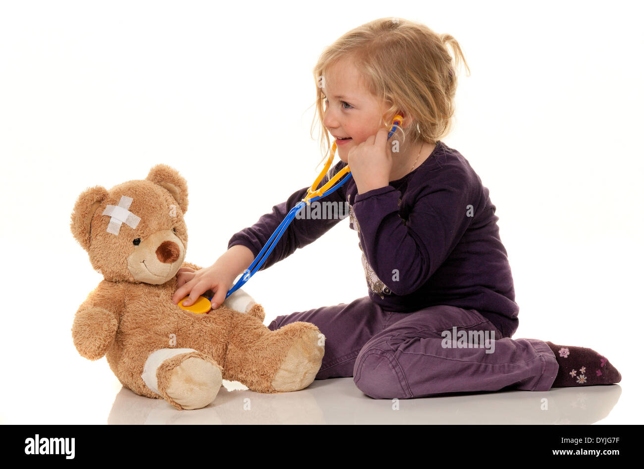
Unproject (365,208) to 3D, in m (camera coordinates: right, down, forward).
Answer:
(0.07, -0.04, 1.19)

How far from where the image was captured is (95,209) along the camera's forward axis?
1.18 metres

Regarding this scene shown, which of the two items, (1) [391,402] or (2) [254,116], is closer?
(1) [391,402]

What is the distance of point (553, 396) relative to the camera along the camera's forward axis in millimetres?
1178

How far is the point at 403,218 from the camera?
131cm

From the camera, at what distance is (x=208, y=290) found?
1298 millimetres

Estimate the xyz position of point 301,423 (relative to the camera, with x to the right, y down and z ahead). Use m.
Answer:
(-0.03, 0.28, 1.05)

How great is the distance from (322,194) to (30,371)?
2.12ft

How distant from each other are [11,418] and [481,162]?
177cm

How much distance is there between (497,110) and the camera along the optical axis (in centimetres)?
242

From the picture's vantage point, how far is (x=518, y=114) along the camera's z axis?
244 centimetres

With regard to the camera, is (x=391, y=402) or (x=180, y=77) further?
(x=180, y=77)

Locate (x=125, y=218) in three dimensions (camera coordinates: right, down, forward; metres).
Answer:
(-0.32, -0.03, 1.17)

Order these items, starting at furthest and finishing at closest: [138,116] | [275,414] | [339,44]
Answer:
[138,116] > [339,44] > [275,414]

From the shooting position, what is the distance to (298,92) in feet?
7.59

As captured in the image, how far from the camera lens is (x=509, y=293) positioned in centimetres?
135

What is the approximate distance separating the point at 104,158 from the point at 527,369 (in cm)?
158

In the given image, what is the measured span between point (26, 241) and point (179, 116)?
2.12 ft

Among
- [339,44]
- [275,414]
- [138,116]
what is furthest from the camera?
[138,116]

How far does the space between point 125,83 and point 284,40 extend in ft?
1.75

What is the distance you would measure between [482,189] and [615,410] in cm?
44

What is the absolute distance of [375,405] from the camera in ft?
3.72
